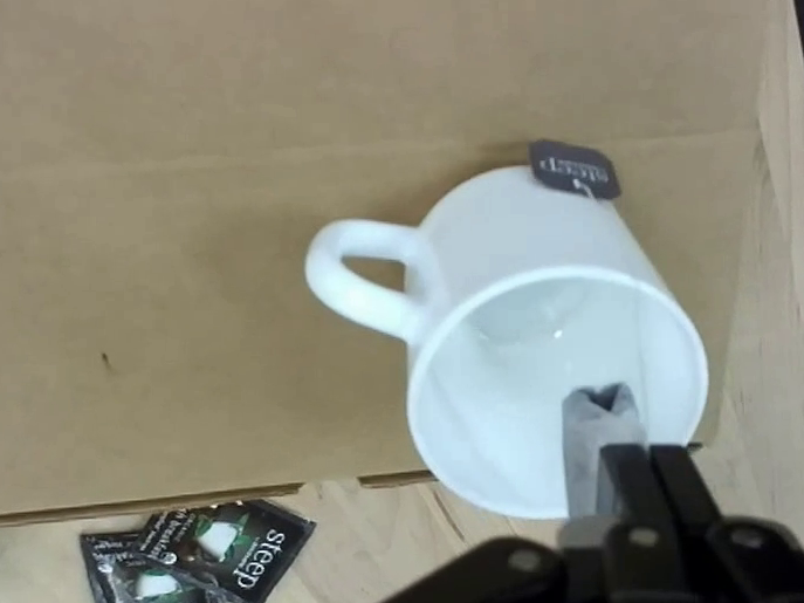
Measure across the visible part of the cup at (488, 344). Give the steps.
Real size ≈ 7.3 cm
Edge pixels: (407, 398), (639, 247)
Apparent size = sqrt((639 - 407)^2 + (398 - 247)^2) = 277 px
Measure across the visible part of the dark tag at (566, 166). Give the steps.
Real size ≈ 2.9 cm
Edge pixels: (529, 158), (617, 178)
Apparent size = sqrt((617 - 529)^2 + (178 - 158)^2) = 90 px
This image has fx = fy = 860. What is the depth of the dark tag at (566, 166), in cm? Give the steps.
Depth = focal length * real size / apparent size = 860 * 2.9 / 90 = 27.7 cm
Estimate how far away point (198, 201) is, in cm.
27.3
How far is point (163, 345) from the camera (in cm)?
30.0
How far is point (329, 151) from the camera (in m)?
0.27
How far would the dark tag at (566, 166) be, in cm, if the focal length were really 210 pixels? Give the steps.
Depth = focal length * real size / apparent size = 210 * 2.9 / 90 = 6.8 cm
